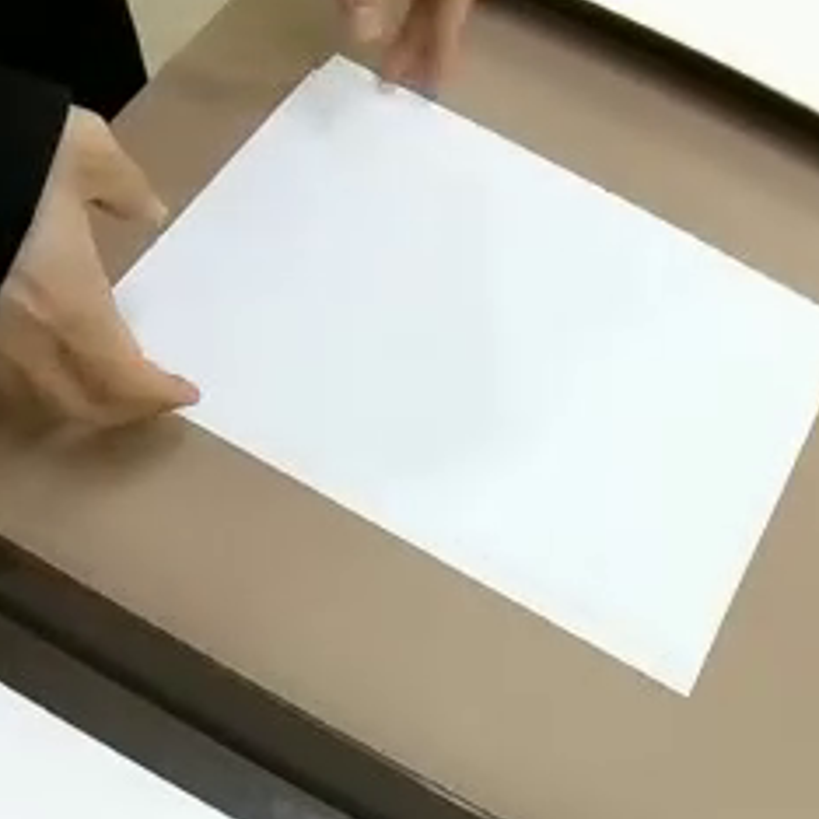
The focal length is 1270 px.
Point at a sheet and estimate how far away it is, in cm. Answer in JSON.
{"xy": [446, 334], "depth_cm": 55.0}
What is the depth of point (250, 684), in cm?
45.7
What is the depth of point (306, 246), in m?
0.562
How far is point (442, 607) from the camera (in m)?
0.493
